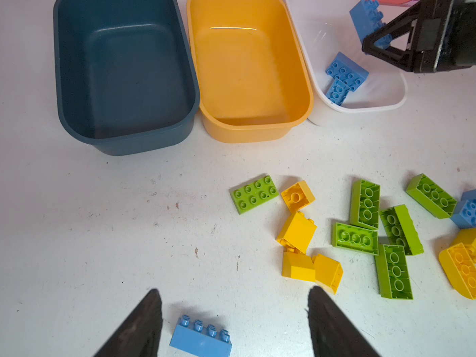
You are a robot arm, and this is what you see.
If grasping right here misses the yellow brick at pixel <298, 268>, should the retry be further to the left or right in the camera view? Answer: Right.
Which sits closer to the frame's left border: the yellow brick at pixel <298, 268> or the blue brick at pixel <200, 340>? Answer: The blue brick.
